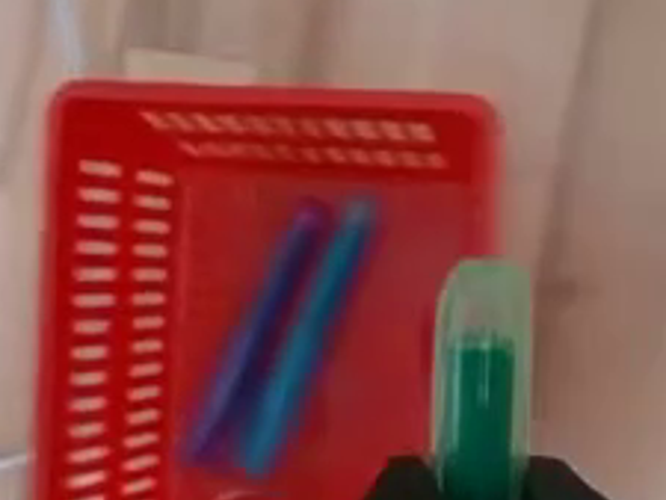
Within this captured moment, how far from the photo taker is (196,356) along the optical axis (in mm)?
293

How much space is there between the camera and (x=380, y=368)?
0.281 metres

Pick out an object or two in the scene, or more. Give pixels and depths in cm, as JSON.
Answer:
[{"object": "blue marker", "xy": [306, 347], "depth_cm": 27.8}, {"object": "red basket", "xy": [119, 368], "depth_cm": 27.2}, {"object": "green marker", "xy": [475, 383], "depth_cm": 9.7}]

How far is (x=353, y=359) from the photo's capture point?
0.283 m

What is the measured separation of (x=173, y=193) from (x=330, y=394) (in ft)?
0.250

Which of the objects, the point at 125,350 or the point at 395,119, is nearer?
the point at 395,119

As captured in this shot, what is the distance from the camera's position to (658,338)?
0.865 feet

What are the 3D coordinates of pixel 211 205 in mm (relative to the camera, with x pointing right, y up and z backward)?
(-36, 13, -294)

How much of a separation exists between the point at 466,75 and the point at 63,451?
15.2 centimetres

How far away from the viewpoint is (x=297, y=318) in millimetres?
282

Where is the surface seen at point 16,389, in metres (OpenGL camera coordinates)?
(-0.102, -0.045, -0.313)

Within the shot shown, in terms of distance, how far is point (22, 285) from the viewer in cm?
31.3

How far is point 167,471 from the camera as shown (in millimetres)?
293

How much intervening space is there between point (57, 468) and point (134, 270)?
6.0 cm

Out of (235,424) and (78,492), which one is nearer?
(78,492)

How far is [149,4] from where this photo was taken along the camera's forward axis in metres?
0.304

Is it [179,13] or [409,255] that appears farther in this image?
[179,13]

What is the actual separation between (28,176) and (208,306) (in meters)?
0.074
